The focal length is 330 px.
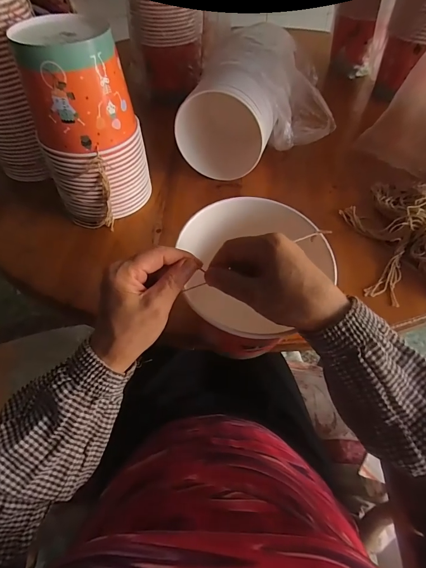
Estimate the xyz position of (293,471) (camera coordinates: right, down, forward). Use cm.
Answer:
(8.9, 20.6, 36.0)

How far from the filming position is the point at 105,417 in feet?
0.929

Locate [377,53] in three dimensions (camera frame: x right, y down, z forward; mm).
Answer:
(427, -598, 849)

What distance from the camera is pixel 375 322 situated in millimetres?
248

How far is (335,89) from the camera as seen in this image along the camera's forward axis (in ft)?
3.218

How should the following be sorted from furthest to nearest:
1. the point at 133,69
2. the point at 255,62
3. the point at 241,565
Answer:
1. the point at 133,69
2. the point at 255,62
3. the point at 241,565

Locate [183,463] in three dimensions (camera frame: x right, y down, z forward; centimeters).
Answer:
(-3.0, 18.3, 33.3)

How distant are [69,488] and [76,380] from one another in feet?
0.313

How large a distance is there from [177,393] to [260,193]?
1.288 feet

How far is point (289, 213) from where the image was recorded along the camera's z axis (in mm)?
356

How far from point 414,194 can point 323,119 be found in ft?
0.754

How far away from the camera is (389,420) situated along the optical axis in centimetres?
24.2

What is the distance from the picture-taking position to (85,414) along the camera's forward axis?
0.261 metres

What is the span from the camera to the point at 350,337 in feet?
0.786

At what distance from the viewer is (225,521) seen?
25.4 cm

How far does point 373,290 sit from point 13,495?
0.471 m

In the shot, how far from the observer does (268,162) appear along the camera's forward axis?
0.675 m

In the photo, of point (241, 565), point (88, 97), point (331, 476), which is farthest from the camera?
point (331, 476)

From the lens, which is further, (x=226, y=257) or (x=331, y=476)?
(x=331, y=476)

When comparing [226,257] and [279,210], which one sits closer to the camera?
[226,257]

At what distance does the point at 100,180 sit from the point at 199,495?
451mm

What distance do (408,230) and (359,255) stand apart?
0.276ft

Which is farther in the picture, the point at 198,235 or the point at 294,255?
the point at 198,235
